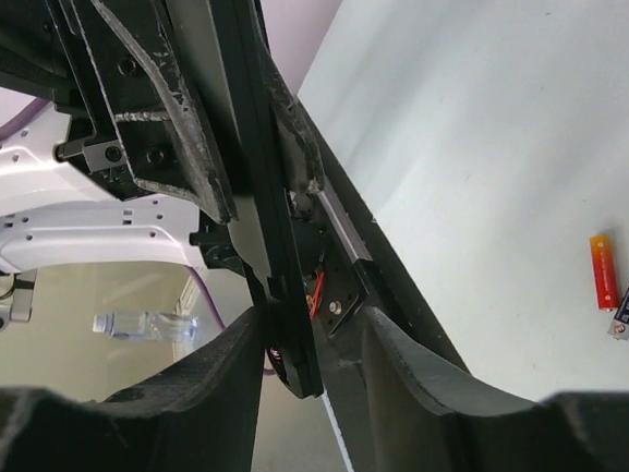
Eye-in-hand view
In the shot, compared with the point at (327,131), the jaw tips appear lower.
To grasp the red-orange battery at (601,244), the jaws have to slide right.
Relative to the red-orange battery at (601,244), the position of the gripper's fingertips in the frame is lower.
